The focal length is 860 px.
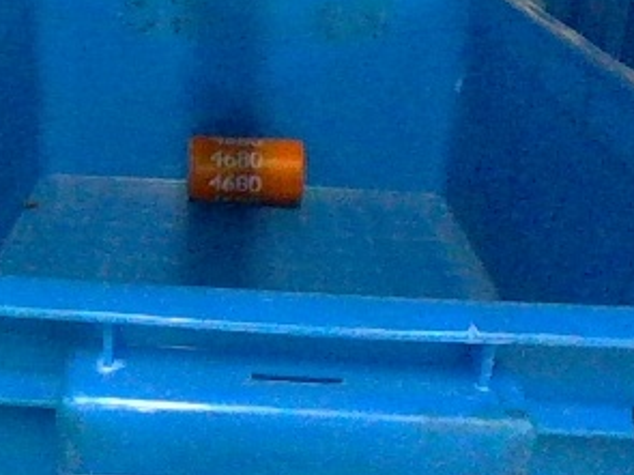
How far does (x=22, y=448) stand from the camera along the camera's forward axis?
202 mm

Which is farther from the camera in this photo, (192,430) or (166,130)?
(166,130)

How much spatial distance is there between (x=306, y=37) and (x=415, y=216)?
0.14 meters

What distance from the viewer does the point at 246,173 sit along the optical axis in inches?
22.47

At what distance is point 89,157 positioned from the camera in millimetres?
597

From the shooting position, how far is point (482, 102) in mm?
559

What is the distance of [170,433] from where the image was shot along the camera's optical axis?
18.9cm

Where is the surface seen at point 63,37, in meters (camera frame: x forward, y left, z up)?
(0.558, 0.171, 0.134)

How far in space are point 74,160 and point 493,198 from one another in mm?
284

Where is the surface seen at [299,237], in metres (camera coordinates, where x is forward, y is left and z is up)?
(0.566, 0.012, 0.000)

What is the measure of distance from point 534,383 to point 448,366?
0.067ft

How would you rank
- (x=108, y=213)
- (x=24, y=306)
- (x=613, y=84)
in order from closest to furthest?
(x=24, y=306), (x=613, y=84), (x=108, y=213)

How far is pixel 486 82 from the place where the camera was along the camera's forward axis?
21.72 inches

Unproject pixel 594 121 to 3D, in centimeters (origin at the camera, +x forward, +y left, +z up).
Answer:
(40.1, -12.1, 5.2)

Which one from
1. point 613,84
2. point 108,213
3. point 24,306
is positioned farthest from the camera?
point 108,213

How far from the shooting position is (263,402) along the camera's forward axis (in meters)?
0.19

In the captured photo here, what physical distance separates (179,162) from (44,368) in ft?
1.40

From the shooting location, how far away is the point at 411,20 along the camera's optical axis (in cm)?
58.0

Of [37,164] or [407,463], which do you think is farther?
[37,164]

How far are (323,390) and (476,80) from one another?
41.8 cm

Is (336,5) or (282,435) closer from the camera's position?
(282,435)

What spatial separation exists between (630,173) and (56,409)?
0.26 metres

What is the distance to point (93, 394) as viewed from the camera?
185 millimetres
